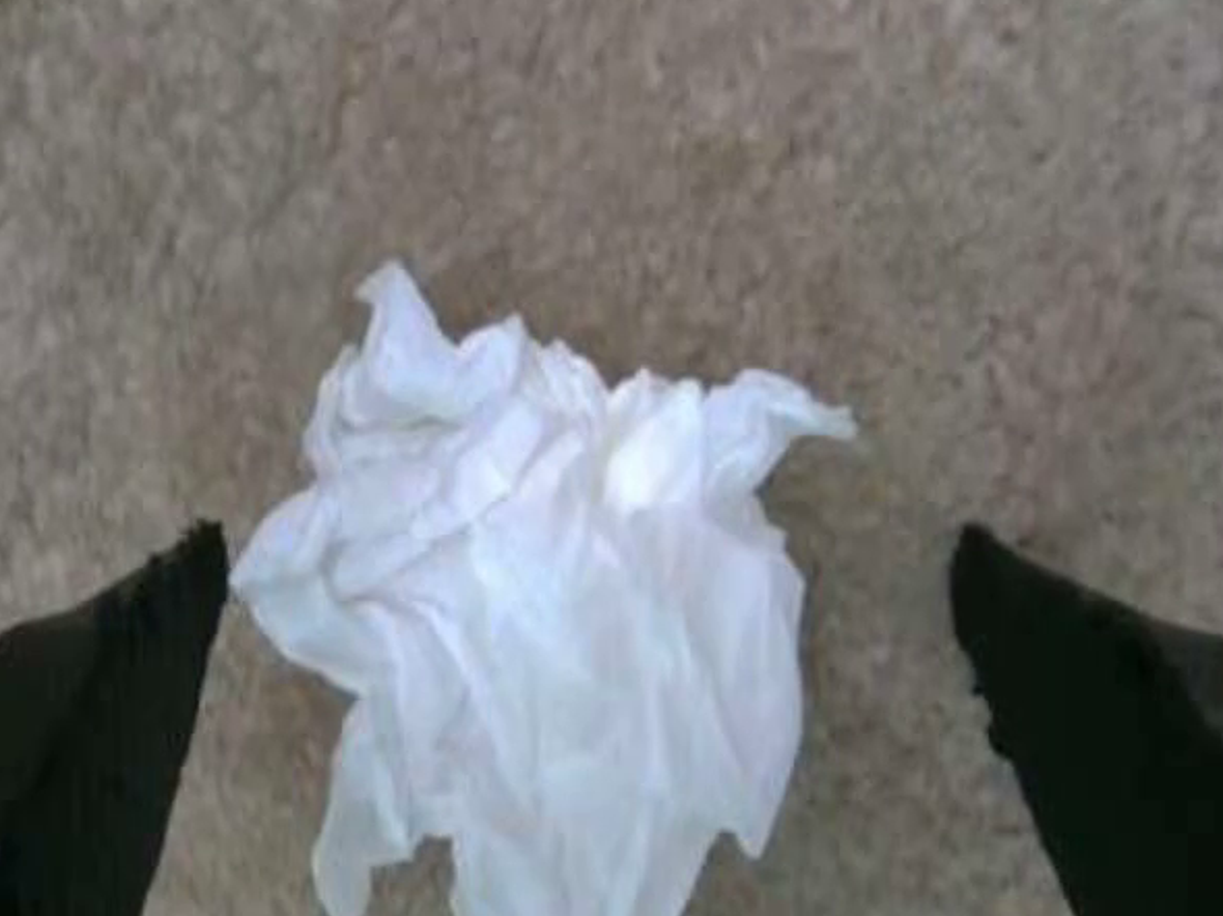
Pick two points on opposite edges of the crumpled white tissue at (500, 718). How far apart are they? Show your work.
Real size: about 7.5 cm
Opposite edges: (244, 606), (769, 837)
Size in the image = sqrt((769 - 244)^2 + (837 - 606)^2) = 574 px
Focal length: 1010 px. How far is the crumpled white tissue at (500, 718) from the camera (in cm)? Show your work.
Distance from the camera = focal length * real size / size in the image = 1010 * 7.5 / 574 = 13.2 cm
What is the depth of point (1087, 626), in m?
0.10
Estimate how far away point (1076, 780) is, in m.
0.10
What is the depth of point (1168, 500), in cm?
11.1
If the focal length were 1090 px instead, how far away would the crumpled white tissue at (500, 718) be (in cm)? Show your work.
Distance from the camera = focal length * real size / size in the image = 1090 * 7.5 / 574 = 14.2 cm
